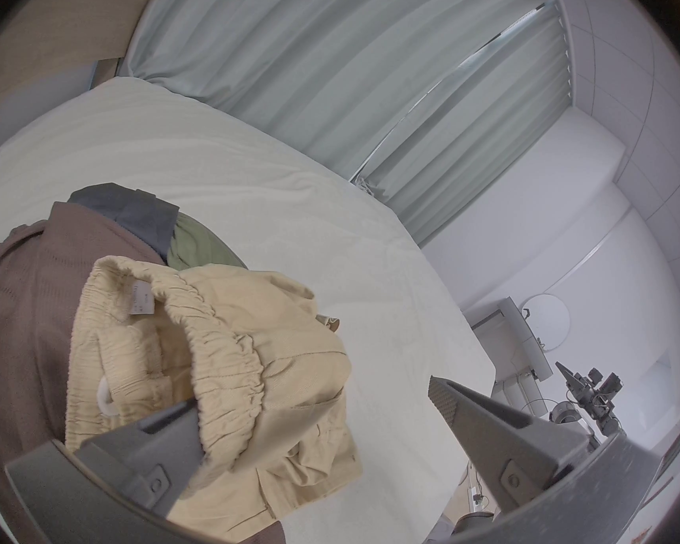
Q: is point column 485, row 294 nearer to camera compared to point column 328, row 229
A: No
Q: distance camera point column 225, row 218
A: 32.7 centimeters
Q: Can you measure point column 166, row 165 to point column 485, row 294?
A: 261.9 centimeters
